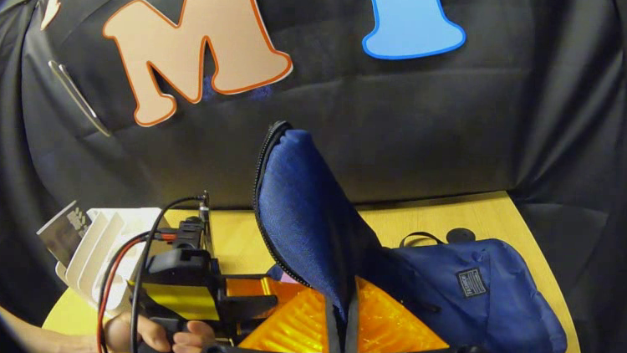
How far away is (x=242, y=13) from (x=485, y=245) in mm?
522

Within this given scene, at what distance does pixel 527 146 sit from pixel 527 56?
0.19 metres

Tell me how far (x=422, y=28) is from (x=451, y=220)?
36.9 centimetres

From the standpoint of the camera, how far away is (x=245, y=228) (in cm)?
60.8

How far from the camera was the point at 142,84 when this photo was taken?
431 millimetres

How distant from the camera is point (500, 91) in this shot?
12.36 inches

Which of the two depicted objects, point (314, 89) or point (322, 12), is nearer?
point (322, 12)

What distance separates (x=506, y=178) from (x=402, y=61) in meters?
0.32

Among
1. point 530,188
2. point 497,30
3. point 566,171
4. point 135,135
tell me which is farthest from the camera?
point 135,135

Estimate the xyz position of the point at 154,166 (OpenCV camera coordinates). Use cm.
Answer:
(-40.4, -2.6, 58.8)

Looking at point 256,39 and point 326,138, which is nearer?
point 256,39

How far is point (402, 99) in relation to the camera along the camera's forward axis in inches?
14.33

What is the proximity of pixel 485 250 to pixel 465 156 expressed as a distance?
0.19 m

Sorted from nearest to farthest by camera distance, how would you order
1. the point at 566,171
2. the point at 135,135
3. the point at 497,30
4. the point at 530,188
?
the point at 497,30 → the point at 566,171 → the point at 530,188 → the point at 135,135

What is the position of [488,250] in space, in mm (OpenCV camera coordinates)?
(234, 118, 295)

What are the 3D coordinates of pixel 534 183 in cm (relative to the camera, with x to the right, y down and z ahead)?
(43.2, 2.0, 39.5)

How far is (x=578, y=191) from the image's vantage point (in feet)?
1.10

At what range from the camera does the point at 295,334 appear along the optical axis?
3.52 inches

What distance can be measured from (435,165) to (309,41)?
12.15 inches

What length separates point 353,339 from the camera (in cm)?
8.4

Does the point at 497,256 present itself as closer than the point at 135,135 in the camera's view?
Yes

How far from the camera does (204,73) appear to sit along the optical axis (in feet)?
1.30

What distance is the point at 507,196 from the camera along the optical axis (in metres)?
0.43
